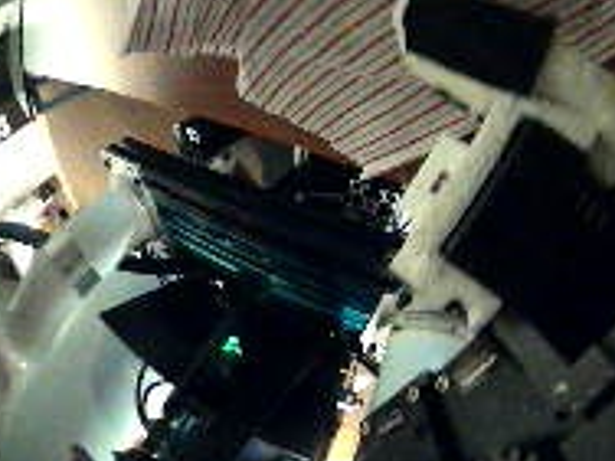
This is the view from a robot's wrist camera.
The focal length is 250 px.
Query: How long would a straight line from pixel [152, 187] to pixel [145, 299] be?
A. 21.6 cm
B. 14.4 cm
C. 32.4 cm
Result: A
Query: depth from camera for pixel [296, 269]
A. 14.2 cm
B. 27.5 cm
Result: B
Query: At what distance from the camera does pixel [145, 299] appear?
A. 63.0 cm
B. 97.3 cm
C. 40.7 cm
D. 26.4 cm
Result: C
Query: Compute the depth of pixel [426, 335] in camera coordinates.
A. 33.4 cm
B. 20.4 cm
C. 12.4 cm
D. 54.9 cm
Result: B
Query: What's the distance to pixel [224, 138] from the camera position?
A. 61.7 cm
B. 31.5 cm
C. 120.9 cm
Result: B
